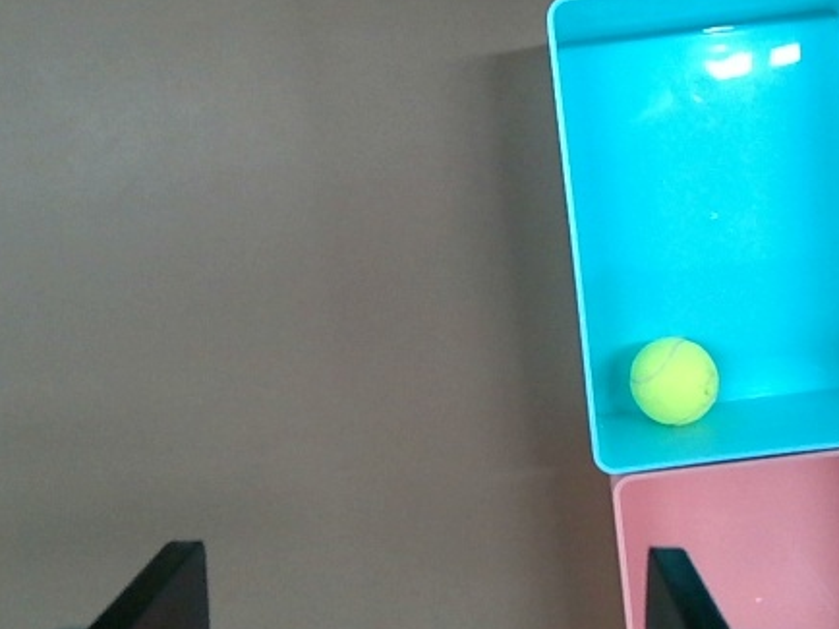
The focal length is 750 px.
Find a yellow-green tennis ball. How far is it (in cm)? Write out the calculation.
Location: (673, 384)
Edge pixels: (631, 381), (718, 381)
Size in pixels = 718 − 631 = 87 px
Physical size ≈ 6.5 cm
Depth = focal length × physical size ÷ size in pixels = 750 × 6.5 ÷ 87 = 56.0 cm
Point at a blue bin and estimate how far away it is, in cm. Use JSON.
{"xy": [745, 113], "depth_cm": 57.7}
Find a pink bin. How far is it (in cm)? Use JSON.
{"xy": [832, 550], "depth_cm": 61.0}
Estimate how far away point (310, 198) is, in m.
0.592
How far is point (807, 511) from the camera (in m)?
0.607
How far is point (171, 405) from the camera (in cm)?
61.5
